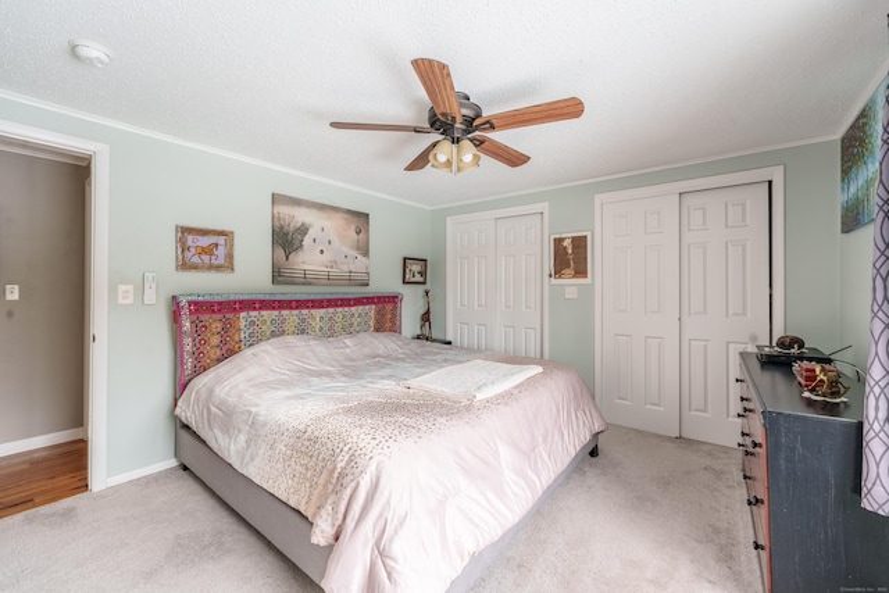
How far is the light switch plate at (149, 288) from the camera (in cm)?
251.0
